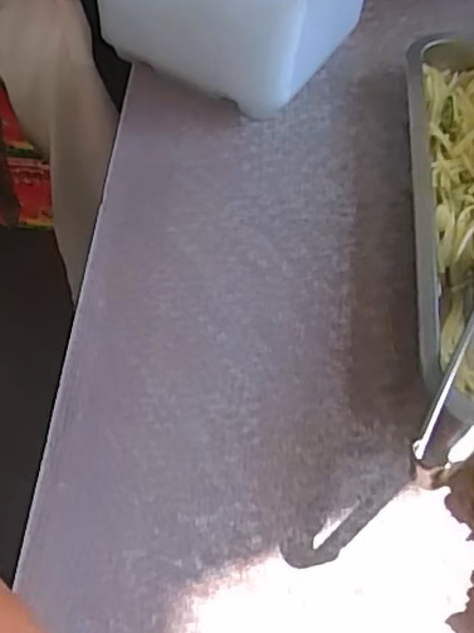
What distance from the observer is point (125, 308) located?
0.547 metres

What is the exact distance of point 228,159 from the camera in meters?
0.622

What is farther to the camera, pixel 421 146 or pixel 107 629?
pixel 421 146

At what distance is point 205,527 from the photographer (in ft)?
1.536

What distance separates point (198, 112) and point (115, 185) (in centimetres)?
11.2

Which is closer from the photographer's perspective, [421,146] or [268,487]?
[268,487]

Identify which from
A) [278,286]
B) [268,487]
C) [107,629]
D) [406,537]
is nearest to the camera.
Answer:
[107,629]

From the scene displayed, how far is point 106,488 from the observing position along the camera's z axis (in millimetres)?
478

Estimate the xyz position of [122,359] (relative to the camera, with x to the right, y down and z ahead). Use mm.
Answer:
(-85, 31, 527)

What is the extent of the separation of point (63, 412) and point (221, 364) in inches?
4.64

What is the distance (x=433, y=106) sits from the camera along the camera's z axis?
0.620 metres

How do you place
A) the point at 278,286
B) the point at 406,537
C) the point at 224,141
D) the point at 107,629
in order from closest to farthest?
the point at 107,629
the point at 278,286
the point at 224,141
the point at 406,537

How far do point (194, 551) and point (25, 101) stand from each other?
0.556 metres

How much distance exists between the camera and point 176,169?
2.034 ft

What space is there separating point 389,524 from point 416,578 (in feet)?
0.194

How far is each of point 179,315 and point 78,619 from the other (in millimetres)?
215

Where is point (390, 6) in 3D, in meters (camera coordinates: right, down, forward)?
(0.154, -0.313, 0.714)

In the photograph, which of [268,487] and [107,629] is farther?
[268,487]

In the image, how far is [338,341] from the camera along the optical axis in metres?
0.537

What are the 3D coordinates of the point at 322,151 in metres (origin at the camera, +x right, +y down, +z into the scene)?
(0.074, -0.146, 0.629)

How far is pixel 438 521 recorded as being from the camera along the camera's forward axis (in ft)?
2.686

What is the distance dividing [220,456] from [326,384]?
91 mm

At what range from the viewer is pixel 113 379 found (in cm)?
51.9
